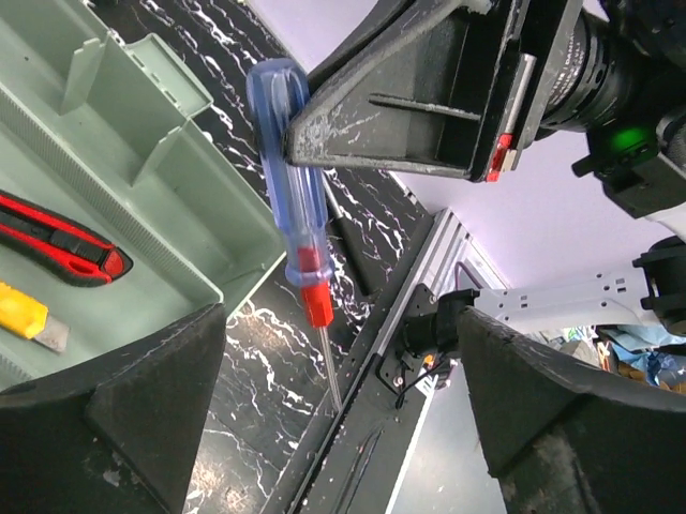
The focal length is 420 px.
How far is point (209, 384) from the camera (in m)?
0.13
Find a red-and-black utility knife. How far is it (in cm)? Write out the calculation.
Pixel: (77, 254)
Opposite edges: (47, 267), (71, 220)
Apparent size = √((71 - 47)² + (267 - 220)²) = 53 px
Real size ≈ 3.6 cm
Depth = focal length × real size / apparent size = 420 × 3.6 / 53 = 28.5 cm
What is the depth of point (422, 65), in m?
0.15
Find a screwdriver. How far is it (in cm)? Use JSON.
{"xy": [277, 82], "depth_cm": 13.0}
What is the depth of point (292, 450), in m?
0.50
